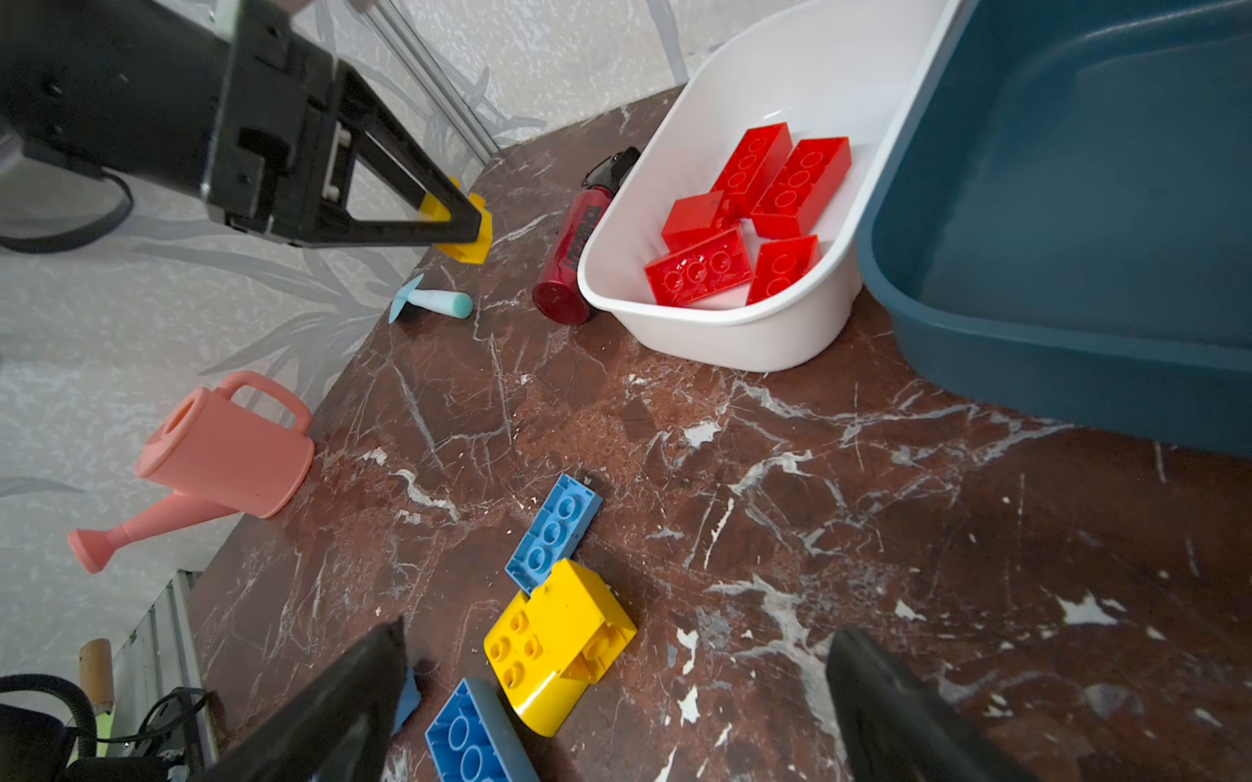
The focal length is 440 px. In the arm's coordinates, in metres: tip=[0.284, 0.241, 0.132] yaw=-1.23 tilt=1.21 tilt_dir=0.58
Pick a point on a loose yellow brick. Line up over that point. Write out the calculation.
Loose yellow brick: pixel (559, 644)
Where the gripper would land: (765, 702)
Offset right in the image ≈ -0.081 m
Offset up in the image ≈ 0.023 m
Image right, in the arm's axes = (cos(yaw), sin(yaw)) = (cos(-1.23), sin(-1.23)) = (0.334, -0.942)
Image up, in the arm's axes = (-sin(yaw), cos(yaw)) = (0.942, 0.334)
Move = offset right × image right + offset up × image up = -0.081 × (0.334, -0.942) + 0.023 × (0.942, 0.334) = (-0.005, 0.084) m
New position = tip + move = (0.284, 0.241) + (-0.005, 0.084) = (0.279, 0.325) m
Distance to move = √((-0.005)² + 0.084²) = 0.084 m
Lined up already (within 0.02 m)? 0.084 ≥ 0.02, so no
